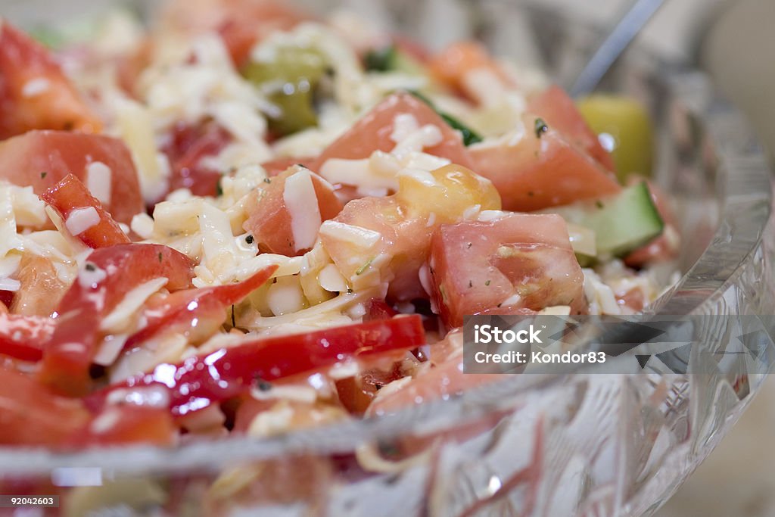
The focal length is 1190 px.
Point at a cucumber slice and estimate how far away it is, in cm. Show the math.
Position in the image: (617, 220)
Opposite edges: (546, 211), (662, 220)
Apparent size = √((662 - 546)² + (220 - 211)²) = 116 px
Real size ≈ 2.2 cm
Depth = focal length · real size / apparent size = 1190 · 2.2 / 116 = 22.6 cm
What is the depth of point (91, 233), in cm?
19.6
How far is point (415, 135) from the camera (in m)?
0.214
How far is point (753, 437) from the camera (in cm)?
23.2
